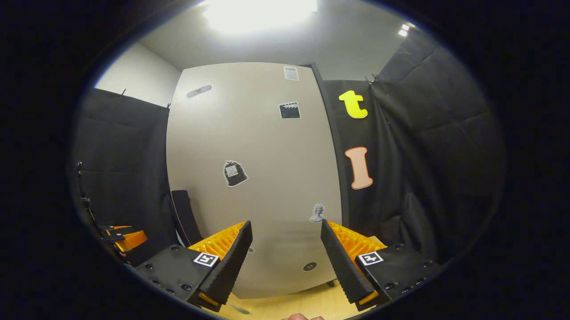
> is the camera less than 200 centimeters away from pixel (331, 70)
yes
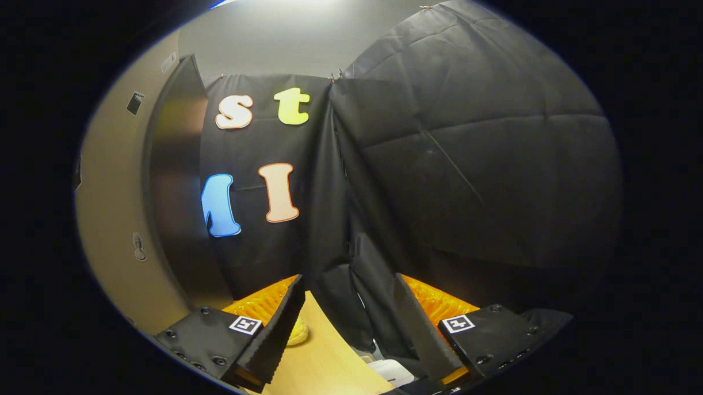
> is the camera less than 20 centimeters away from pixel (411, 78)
no
